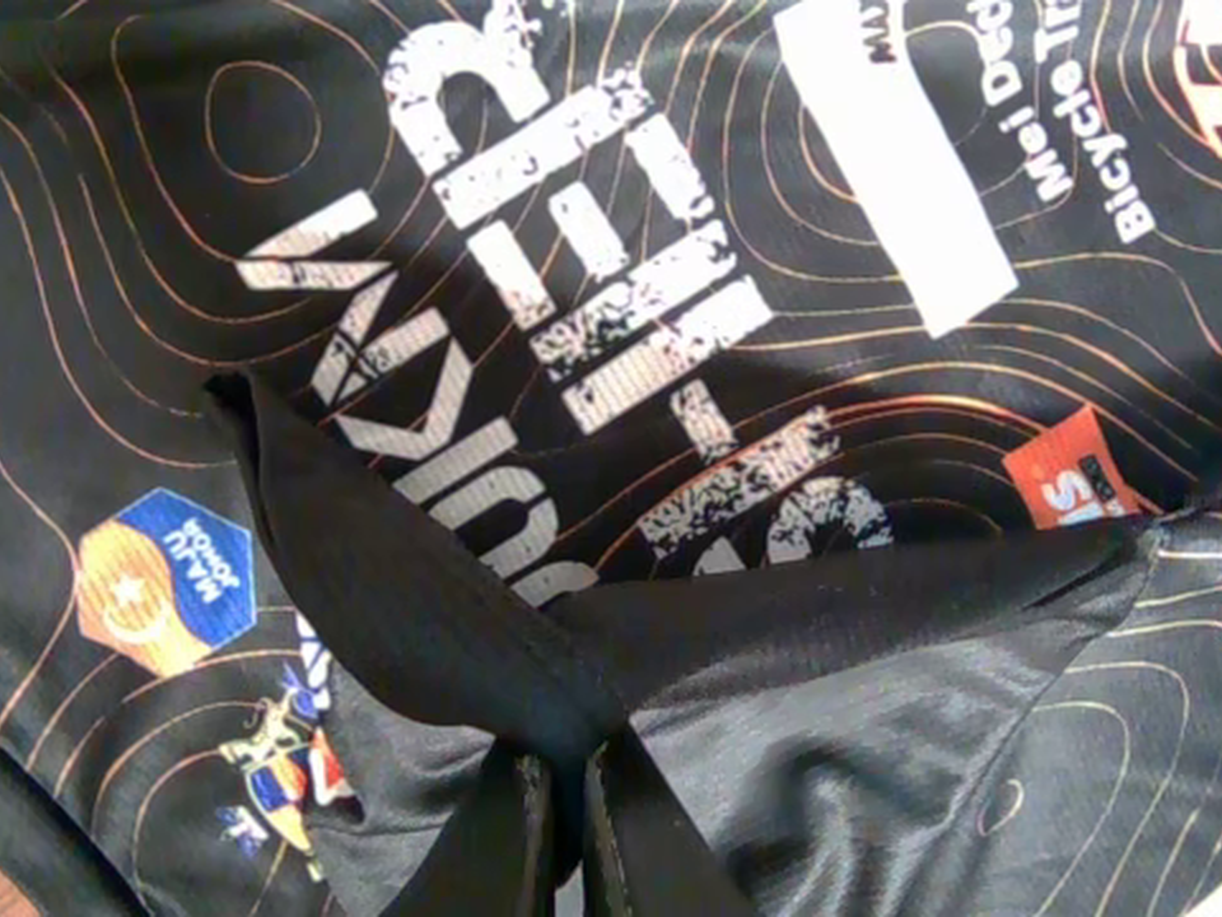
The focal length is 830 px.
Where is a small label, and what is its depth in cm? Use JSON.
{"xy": [1062, 469], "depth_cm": 19.1}
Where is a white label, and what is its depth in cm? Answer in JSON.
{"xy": [864, 100], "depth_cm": 18.2}
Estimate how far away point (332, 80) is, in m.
0.17
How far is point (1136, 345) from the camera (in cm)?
19.1
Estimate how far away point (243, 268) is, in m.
0.17
